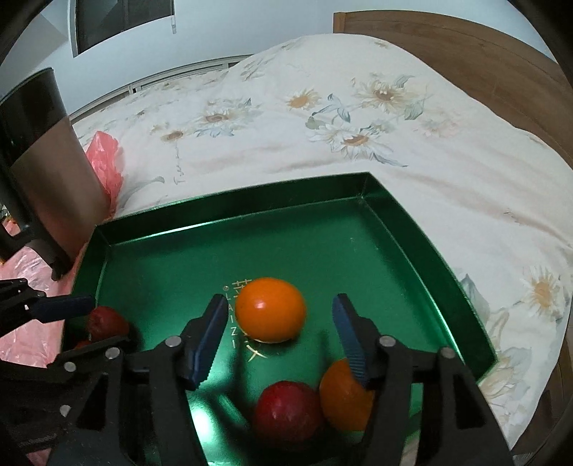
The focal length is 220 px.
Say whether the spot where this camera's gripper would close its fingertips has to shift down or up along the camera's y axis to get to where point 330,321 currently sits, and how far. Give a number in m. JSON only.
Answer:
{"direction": "down", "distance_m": 0.019}

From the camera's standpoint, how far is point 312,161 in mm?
268

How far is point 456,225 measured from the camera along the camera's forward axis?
187 millimetres

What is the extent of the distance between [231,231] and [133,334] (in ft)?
0.414

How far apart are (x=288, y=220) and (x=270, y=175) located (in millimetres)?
72

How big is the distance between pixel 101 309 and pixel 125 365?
88 millimetres

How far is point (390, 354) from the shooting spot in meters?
0.065

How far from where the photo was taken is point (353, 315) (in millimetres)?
93

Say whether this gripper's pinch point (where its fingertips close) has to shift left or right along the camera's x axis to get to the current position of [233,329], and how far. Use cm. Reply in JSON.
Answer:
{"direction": "left", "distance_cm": 3.3}

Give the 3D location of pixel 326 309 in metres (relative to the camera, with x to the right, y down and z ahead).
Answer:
(0.033, 0.049, 0.148)

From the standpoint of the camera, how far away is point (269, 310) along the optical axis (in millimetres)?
114

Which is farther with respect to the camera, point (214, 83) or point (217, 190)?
point (214, 83)

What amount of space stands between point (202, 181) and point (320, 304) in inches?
7.57

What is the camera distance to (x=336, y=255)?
18.0 cm

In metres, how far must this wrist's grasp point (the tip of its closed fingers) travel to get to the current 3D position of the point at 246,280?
0.046

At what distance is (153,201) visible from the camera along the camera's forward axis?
0.746 ft

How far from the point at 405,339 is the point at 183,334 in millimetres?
142

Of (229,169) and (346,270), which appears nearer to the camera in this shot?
(346,270)

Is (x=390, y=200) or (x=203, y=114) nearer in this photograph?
(x=390, y=200)

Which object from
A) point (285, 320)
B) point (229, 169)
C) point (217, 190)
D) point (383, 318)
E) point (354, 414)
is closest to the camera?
point (354, 414)

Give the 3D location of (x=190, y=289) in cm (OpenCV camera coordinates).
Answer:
(-7.0, 3.8, 16.0)

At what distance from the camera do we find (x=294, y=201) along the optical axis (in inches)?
8.62

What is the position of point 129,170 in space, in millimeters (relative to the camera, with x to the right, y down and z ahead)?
(-247, -115, 287)

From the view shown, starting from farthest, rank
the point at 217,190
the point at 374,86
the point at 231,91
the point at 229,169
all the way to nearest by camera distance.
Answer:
the point at 231,91, the point at 374,86, the point at 229,169, the point at 217,190

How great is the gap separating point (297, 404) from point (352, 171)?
0.250m

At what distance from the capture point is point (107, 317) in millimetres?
112

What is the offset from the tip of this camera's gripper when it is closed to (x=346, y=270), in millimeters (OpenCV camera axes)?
(52, -13, 41)
